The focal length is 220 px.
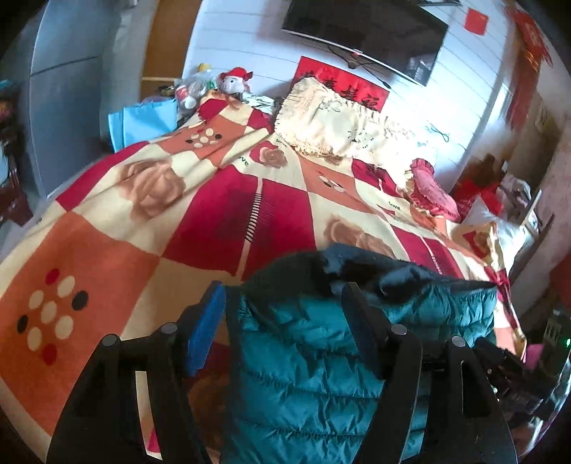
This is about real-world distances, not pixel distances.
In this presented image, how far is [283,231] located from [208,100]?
68.9cm

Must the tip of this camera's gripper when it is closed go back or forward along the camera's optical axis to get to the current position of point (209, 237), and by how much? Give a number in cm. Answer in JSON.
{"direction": "forward", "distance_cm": 22.7}

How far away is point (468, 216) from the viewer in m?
0.87

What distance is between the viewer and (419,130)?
3.131 ft

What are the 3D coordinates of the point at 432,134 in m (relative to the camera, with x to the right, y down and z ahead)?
(0.847, -0.561, 0.934)

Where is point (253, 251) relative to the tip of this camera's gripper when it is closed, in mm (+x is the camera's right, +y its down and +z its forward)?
(-47, -5, 231)

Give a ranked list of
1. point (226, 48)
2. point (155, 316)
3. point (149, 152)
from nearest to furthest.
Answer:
point (155, 316) < point (149, 152) < point (226, 48)

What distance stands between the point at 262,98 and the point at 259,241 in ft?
2.62

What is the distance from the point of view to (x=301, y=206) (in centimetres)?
51.1

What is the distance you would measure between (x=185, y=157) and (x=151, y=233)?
26.3 cm

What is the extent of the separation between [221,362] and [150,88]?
153.9cm

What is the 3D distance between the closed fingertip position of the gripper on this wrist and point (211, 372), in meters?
0.17

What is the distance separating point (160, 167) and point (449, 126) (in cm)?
138.2

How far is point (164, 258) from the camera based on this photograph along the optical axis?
0.30 metres

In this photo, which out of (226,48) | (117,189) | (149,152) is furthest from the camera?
(226,48)

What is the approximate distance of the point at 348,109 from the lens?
912 millimetres

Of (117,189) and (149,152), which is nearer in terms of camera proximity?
(117,189)

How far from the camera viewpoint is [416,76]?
700 millimetres

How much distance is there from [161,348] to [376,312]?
8.7 centimetres

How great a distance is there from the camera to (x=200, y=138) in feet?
2.17

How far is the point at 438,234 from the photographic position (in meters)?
0.68

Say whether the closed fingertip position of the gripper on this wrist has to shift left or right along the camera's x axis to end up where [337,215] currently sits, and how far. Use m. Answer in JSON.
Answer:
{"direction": "right", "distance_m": 0.136}

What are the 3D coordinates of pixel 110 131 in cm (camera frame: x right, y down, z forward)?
(-72.0, -42.8, 63.5)

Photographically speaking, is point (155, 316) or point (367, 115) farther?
point (367, 115)

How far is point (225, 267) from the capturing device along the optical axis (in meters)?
0.32

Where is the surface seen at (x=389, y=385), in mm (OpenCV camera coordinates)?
(31, 45, 48)
